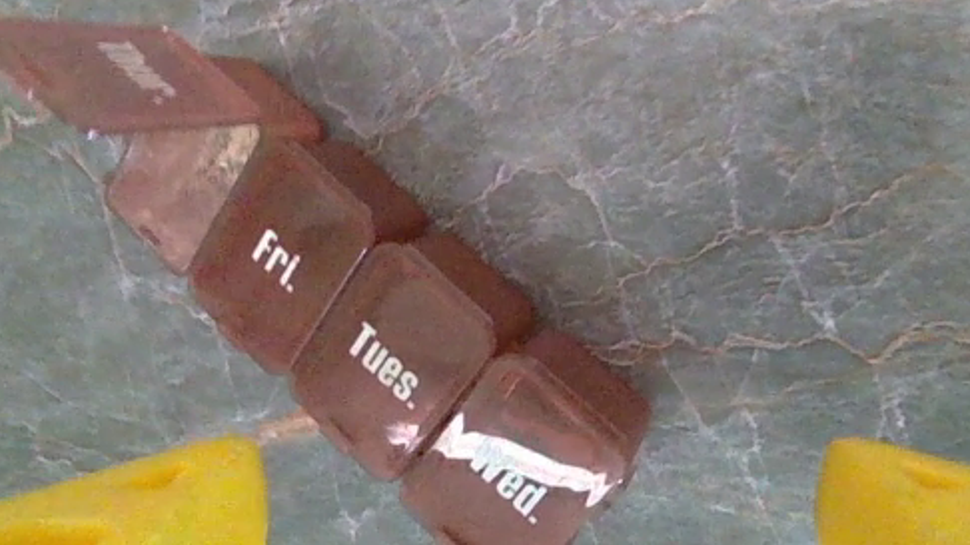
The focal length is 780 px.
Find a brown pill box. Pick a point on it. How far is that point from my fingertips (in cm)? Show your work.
Where the fingertips would meet: pixel (542, 476), depth ≈ 9.3 cm
Brown pill box: pixel (537, 450), depth ≈ 12.9 cm
Forward = object depth − fingertip depth = 12.9 − 9.3 = 3.6 cm
Right of the fingertips ≈ -0.1 cm
Down from the fingertips ≈ 0.9 cm
Total distance = √(forward² + right² + down²) = √(3.6² + (-0.1)² + 0.9²) = 3.7 cm
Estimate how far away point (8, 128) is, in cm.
19.7
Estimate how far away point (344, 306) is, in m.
0.138
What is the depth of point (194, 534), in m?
0.075
